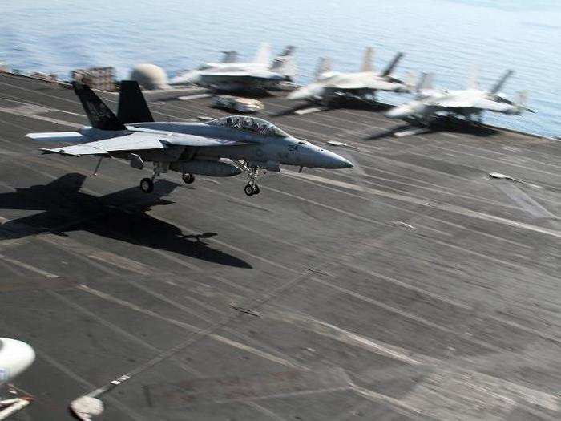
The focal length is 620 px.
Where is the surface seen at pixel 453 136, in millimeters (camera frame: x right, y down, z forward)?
(15879, -6779, 56750)

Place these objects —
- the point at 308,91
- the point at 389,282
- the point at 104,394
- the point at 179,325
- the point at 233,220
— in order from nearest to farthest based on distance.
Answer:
the point at 104,394 < the point at 179,325 < the point at 389,282 < the point at 233,220 < the point at 308,91

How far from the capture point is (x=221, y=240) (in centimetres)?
2719

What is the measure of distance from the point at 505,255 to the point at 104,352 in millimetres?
19151

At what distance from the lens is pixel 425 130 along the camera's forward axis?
58.1 m

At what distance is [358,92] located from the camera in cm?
6838

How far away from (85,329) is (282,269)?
849cm

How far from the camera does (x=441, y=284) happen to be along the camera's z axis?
81.9 ft

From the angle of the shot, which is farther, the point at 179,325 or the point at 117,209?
the point at 117,209

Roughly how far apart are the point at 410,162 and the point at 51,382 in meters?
34.4

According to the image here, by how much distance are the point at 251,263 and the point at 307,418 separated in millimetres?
10073

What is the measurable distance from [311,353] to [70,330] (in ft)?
24.4

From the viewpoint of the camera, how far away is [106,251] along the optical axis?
82.2 ft

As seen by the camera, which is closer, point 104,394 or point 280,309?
point 104,394

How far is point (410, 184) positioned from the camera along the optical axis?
39.6 metres

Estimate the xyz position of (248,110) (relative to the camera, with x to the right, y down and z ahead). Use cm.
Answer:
(-301, -951, 5859)

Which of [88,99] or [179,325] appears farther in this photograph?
[88,99]

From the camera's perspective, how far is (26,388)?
15.9m

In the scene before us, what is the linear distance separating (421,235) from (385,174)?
11.6 meters

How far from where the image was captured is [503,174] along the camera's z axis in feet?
146

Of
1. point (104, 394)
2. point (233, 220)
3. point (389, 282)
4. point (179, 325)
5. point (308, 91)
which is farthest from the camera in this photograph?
point (308, 91)

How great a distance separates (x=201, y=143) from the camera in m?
29.3

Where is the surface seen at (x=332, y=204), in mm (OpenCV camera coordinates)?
(2865, -306, 33688)
